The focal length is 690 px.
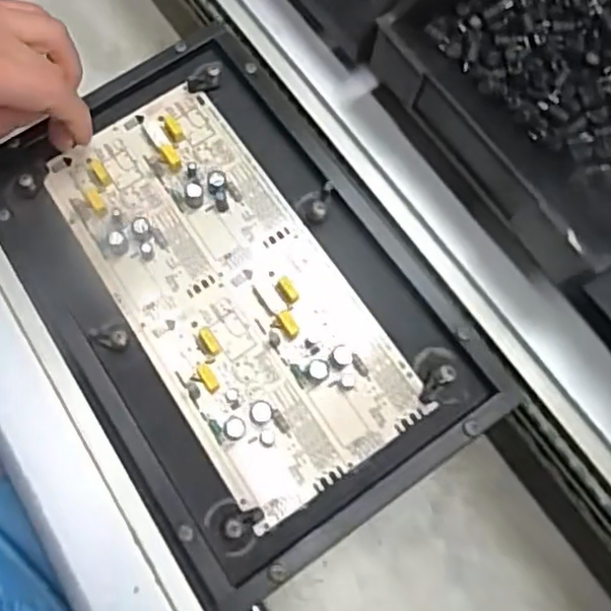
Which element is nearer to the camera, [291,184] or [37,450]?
[37,450]

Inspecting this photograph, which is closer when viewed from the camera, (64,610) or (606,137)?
(606,137)

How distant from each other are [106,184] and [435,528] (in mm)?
280

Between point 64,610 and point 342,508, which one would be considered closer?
point 342,508

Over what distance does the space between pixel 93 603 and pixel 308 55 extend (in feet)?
0.958

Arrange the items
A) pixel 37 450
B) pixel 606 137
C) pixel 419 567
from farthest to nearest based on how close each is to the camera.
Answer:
pixel 419 567, pixel 606 137, pixel 37 450

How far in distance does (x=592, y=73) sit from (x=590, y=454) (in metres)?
0.185

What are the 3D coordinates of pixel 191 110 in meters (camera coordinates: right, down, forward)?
(-0.066, -0.112, 0.376)

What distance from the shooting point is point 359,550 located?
0.444 metres

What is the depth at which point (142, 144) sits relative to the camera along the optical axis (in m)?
0.368

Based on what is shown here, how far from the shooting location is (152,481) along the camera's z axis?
1.092ft

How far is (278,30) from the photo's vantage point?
38.4cm

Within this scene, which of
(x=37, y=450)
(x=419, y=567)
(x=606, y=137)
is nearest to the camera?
(x=37, y=450)

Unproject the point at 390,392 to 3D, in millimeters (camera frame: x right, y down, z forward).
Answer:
(37, 38, 356)

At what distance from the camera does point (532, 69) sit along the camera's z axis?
0.356m

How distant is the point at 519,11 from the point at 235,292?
203 mm

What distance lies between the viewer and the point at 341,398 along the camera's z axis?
353 mm

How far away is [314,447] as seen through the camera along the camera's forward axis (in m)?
0.347

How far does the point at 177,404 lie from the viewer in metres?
0.345

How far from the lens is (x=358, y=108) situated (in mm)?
380

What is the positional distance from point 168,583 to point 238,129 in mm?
229

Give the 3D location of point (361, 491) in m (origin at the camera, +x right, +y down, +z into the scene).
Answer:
(0.022, 0.081, 0.342)

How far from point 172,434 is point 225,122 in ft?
0.560
